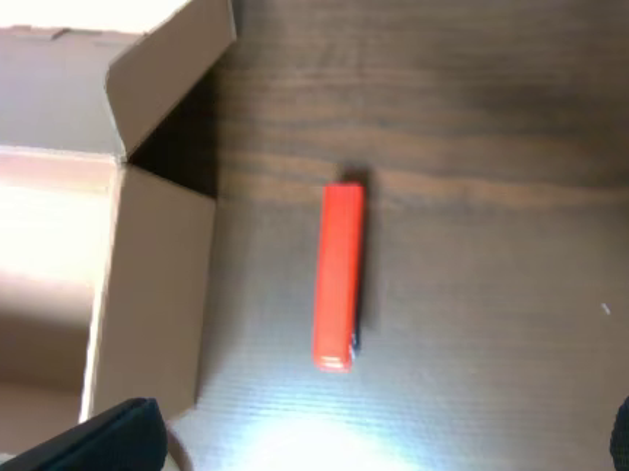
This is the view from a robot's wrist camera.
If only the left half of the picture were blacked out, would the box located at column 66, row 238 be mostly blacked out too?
Yes.
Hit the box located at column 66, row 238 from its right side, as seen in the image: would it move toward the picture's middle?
No.
